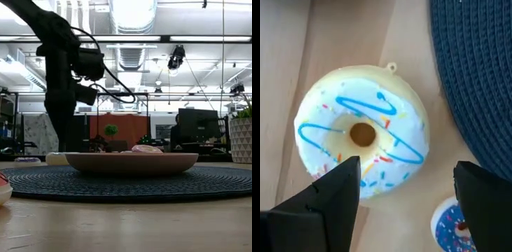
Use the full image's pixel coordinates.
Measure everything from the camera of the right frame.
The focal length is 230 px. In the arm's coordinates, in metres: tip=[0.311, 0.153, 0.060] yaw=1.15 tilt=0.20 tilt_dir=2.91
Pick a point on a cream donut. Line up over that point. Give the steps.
Cream donut: at (363, 136)
Spot straight below the gripper: (408, 155)
Error right in the image ~ -0.030 m
Error up in the image ~ 0.008 m
Image right, in the arm's axes = (cos(yaw), sin(yaw)) = (cos(1.15), sin(1.15)) = (0.408, 0.913)
Image up, in the arm's axes = (-sin(yaw), cos(yaw)) = (-0.913, 0.408)
Move = error right * image right + error up * image up = -0.030 * (0.408, 0.913) + 0.008 * (-0.913, 0.408) = (-0.020, -0.024) m
Target = tip + move = (0.311, 0.153) + (-0.020, -0.024) = (0.291, 0.129) m
Length of the move = sqrt((-0.020)**2 + (-0.024)**2) = 0.031 m
Lined up before the move (within 0.02 m)? 0.031 >= 0.02, so no
